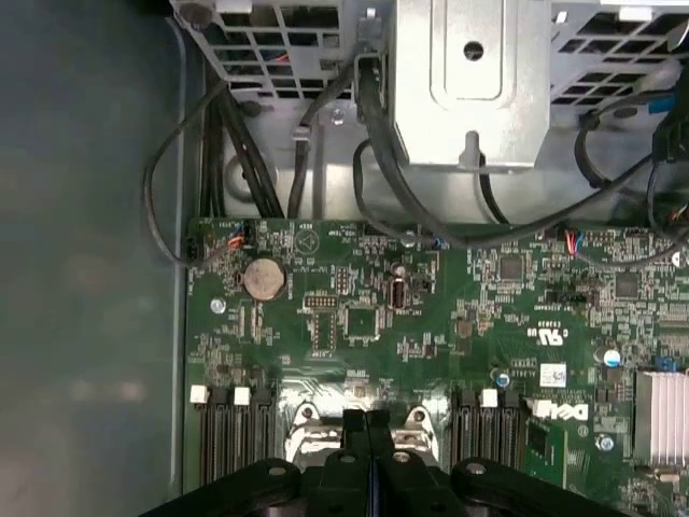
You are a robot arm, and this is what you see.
Looking at the green motherboard at x=431, y=312 and point x=34, y=326, the camera sits closer to point x=34, y=326.
From the viewpoint of this photo, point x=474, y=438 is 8.2 inches away.
The picture puts point x=461, y=225 at a depth of 8.3 inches.
